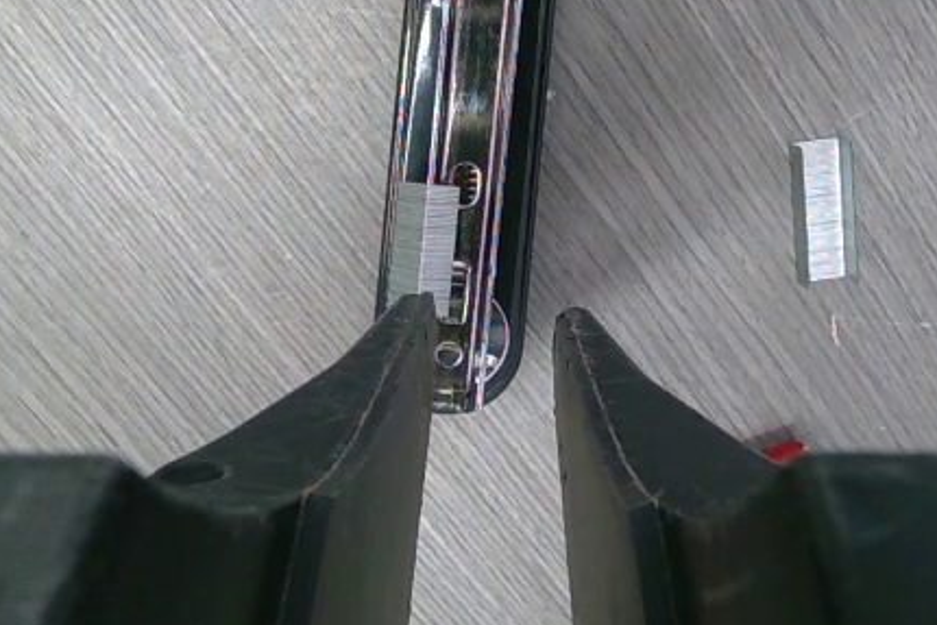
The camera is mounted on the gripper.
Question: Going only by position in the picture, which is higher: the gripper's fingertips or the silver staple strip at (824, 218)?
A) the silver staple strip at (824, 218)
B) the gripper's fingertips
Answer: A

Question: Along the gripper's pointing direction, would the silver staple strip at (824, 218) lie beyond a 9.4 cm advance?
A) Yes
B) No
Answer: B

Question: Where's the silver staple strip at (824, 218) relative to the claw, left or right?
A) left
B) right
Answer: B

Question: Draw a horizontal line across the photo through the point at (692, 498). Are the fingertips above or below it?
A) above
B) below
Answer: A

